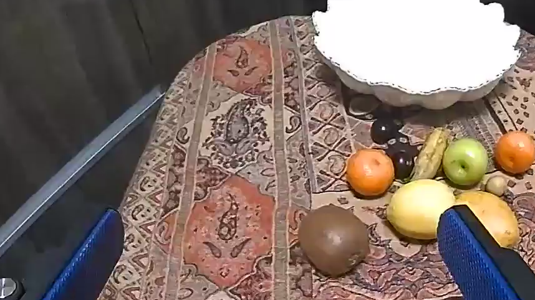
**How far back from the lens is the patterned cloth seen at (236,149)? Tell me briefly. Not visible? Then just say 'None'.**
It's 449 mm away.

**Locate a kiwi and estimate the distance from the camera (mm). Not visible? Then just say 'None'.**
(333,239), 294 mm

